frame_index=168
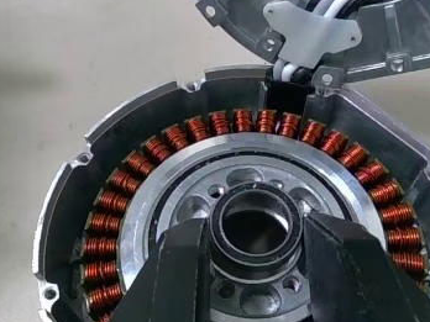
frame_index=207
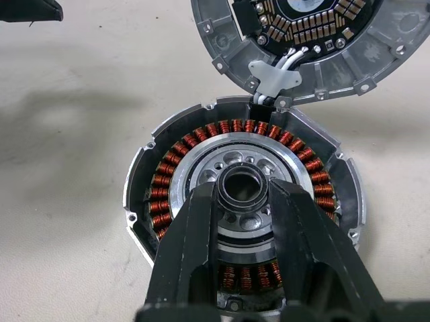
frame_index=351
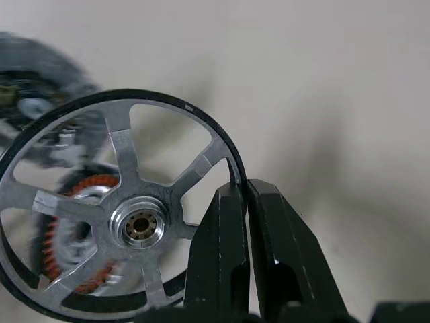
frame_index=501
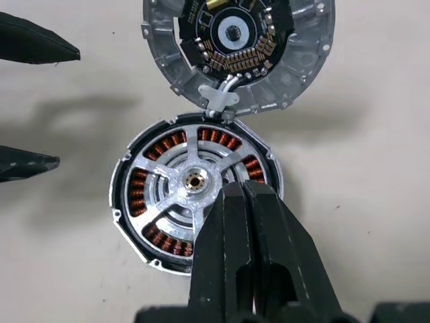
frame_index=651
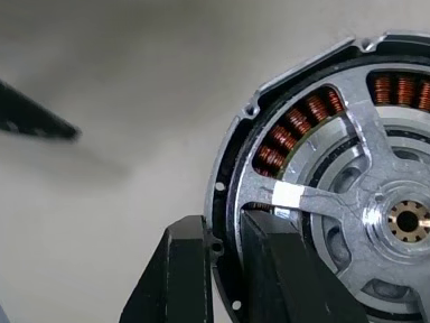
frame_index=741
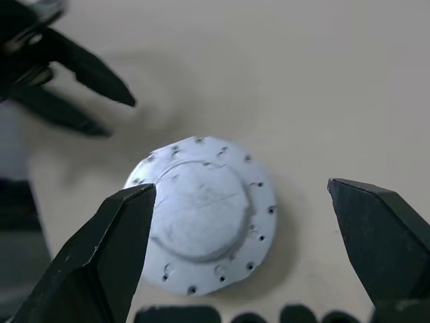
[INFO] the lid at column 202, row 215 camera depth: 15 cm
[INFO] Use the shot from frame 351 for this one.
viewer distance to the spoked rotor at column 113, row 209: 9 cm
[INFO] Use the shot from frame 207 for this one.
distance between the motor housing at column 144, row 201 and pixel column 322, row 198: 7 cm
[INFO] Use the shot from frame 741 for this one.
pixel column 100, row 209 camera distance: 7 cm
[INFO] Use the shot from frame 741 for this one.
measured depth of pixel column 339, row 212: 9 cm
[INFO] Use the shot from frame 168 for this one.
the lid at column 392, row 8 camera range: 11 cm
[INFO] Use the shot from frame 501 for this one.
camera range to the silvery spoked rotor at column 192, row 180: 13 cm
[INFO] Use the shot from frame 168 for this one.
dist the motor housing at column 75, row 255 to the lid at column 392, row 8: 9 cm
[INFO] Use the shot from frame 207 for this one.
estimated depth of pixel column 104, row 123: 15 cm
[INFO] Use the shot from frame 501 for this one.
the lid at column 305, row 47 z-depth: 12 cm
